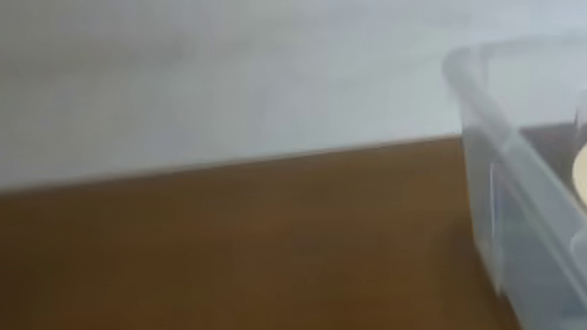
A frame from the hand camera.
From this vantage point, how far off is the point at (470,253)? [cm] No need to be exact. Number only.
43
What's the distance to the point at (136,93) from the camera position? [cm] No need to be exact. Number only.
63
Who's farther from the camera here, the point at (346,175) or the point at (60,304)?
point at (346,175)
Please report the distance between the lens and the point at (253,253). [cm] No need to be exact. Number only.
48
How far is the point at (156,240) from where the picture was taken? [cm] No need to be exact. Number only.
52
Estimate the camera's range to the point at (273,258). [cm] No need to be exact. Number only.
46
